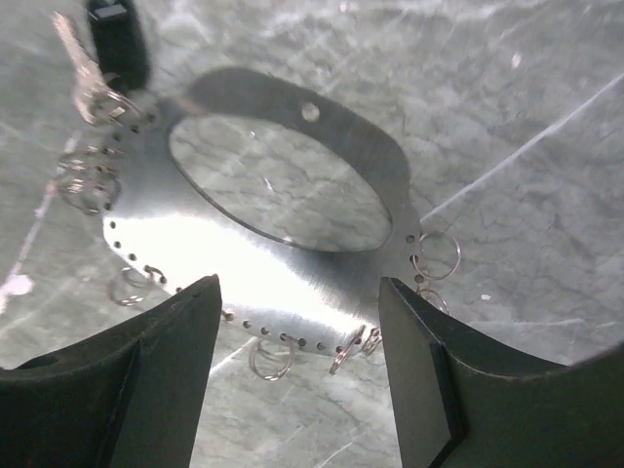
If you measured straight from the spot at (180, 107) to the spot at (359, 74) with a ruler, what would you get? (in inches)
About 3.3 inches apart.
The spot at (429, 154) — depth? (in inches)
The camera is 7.6 inches from the spot at (429, 154).
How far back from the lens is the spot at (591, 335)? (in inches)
Roughly 7.9 inches.
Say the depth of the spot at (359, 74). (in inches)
The depth is 7.5 inches.
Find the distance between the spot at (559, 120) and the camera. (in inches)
7.3 inches or so.
